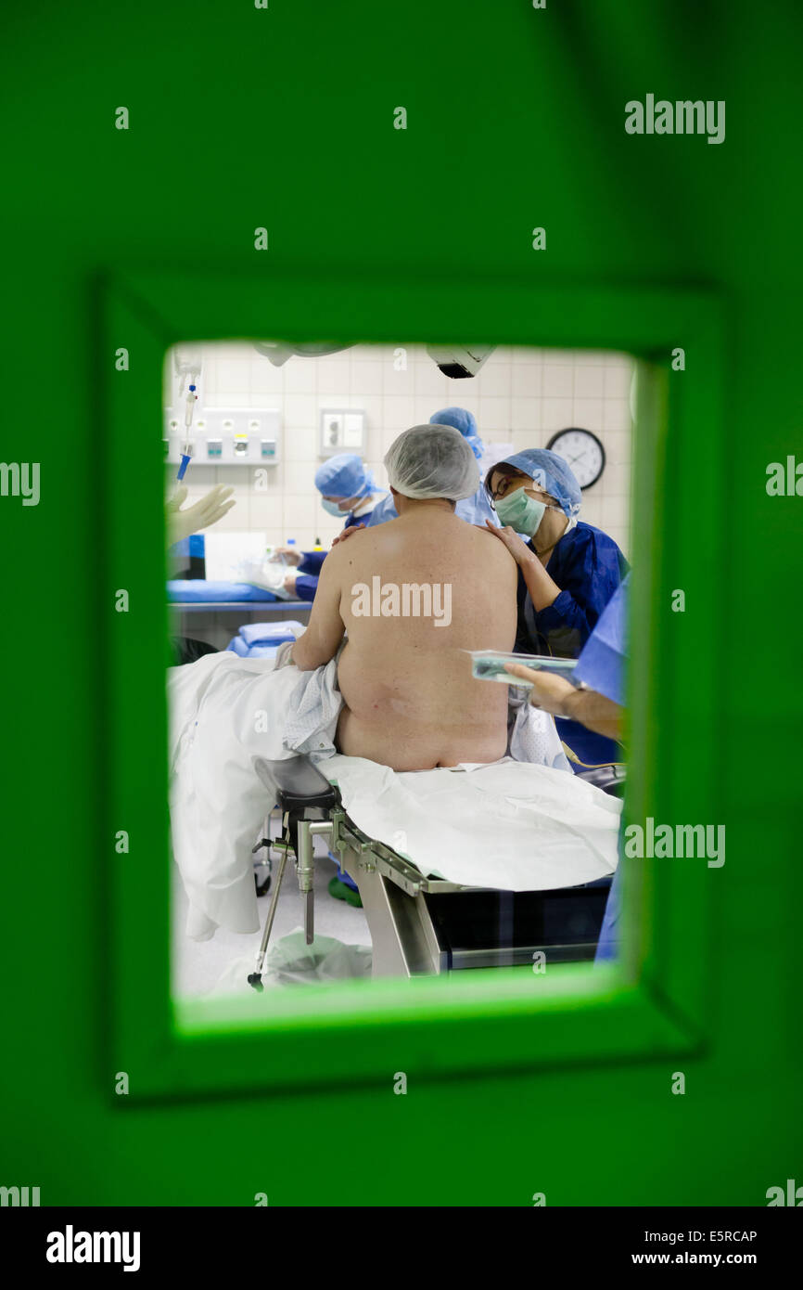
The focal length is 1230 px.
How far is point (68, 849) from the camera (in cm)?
230.6
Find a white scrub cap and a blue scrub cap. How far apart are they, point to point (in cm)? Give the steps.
White scrub cap: at (432, 463), depth ≈ 274.1 cm
Blue scrub cap: at (548, 476), depth ≈ 274.9 cm
Difference in the image plane ≈ 26.0 cm
Depth difference = 274.9 − 274.1 = 0.8 cm
Distance = √(difference in the image plane² + depth difference²) = √(26.0² + 0.8²) = 26.0 cm
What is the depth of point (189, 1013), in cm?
240.4
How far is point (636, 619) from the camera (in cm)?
251.1
